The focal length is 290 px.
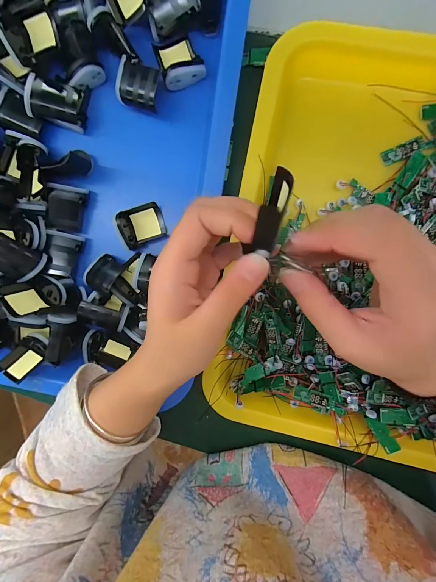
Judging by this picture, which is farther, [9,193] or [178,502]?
[9,193]

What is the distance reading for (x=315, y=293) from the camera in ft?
0.491

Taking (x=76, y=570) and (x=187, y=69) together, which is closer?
(x=76, y=570)

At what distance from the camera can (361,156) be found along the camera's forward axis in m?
0.252

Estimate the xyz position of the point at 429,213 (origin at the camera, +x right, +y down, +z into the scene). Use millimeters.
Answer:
(175, -64, 235)

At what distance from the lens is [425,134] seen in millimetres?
241

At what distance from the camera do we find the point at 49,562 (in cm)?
20.0

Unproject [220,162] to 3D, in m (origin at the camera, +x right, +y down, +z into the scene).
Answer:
(0.002, -0.103, 0.229)

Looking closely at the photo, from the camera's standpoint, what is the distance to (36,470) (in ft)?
0.734

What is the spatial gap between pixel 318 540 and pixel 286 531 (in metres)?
0.022

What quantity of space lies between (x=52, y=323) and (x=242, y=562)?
231mm

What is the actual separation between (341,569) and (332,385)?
11.8 cm

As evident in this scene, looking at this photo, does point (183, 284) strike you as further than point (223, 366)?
No

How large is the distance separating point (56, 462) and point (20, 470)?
0.103 ft

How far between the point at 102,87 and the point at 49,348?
0.244 m

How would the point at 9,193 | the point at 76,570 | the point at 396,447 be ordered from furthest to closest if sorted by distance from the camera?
the point at 9,193 > the point at 396,447 > the point at 76,570

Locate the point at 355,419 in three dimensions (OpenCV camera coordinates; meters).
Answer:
(0.123, 0.115, 0.255)

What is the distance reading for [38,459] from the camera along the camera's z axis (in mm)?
225

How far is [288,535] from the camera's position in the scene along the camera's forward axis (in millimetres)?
206

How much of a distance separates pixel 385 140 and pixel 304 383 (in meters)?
0.228

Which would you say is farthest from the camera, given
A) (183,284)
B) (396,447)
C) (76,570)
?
(396,447)

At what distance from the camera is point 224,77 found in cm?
21.9

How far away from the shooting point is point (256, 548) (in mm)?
189
